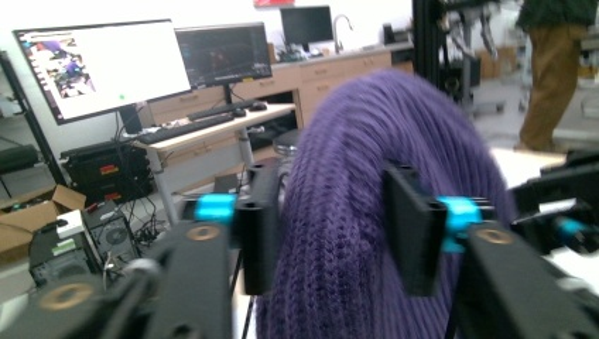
**Question:** Judge whether the spot at pixel <360, 69> lies more than 2.2 metres away from the camera.
**Answer:** yes

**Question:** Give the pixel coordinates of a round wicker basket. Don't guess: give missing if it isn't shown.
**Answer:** missing

**Question:** Is the distance from the camera to the spot at pixel <201, 150> smaller than the distance from the camera to the spot at pixel <55, 277>?
**Answer:** no

